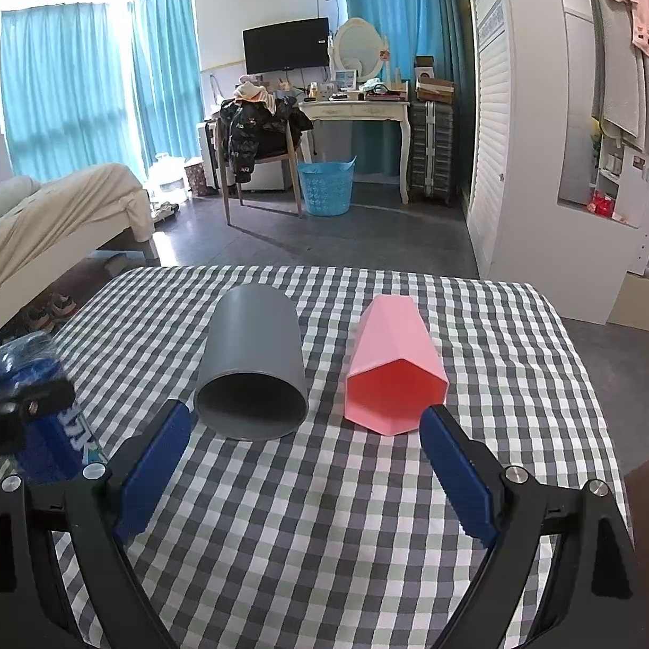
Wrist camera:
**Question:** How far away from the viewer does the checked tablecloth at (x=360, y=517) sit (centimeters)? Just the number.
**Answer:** 16.4

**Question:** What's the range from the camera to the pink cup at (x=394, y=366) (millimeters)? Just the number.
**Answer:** 177

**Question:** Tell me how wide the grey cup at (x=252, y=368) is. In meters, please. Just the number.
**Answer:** 0.065

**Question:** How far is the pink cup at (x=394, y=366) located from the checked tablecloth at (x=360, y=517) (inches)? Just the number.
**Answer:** 3.6

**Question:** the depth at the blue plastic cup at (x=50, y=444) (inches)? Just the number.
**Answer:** 5.0

